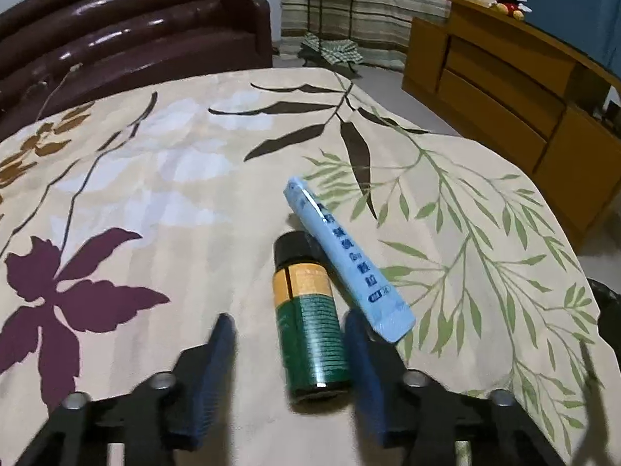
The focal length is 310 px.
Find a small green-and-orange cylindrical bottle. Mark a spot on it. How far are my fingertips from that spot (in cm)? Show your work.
Where the fingertips would meet: pixel (287, 325), depth ~ 13.1 cm
Small green-and-orange cylindrical bottle: pixel (312, 330), depth ~ 10.4 cm
Ahead = object depth - fingertip depth = 10.4 - 13.1 = -2.7 cm
Right of the fingertips ~ 0.9 cm
Down from the fingertips ~ -0.5 cm
Distance = sqrt(ahead**2 + right**2 + down**2) = sqrt((-2.7)**2 + 0.9**2 + (-0.5)**2) = 2.9 cm
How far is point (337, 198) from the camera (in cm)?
17.2
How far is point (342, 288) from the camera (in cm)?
13.7
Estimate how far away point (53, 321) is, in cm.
12.1
